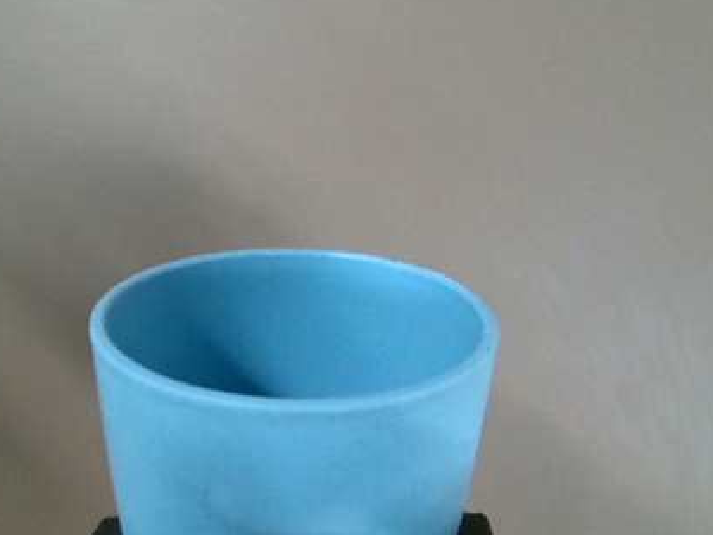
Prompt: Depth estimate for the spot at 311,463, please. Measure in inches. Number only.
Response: 4.1

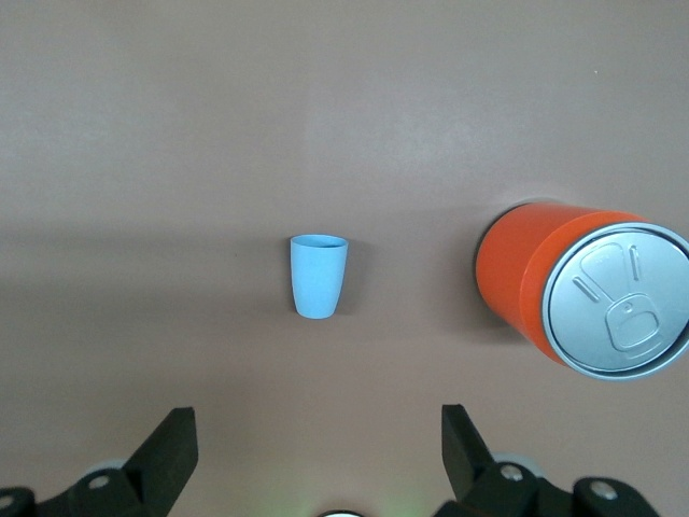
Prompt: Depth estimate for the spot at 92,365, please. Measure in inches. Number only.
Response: 25.9

